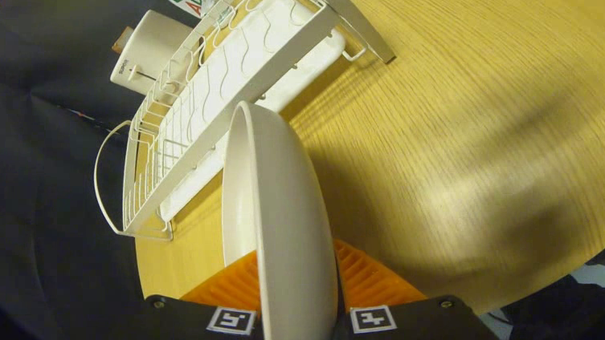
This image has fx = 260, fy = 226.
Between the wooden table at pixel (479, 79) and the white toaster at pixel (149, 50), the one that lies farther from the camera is the white toaster.
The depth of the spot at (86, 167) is 68.6 centimeters.
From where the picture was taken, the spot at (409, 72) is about 16.6 centimeters away.
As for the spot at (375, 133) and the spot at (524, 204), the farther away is the spot at (375, 133).
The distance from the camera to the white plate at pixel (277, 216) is 8.6 centimeters.
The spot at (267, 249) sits 7.8 centimeters from the camera.
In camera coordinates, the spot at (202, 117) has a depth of 34.4 centimeters.
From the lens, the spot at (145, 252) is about 42.6 centimeters away.
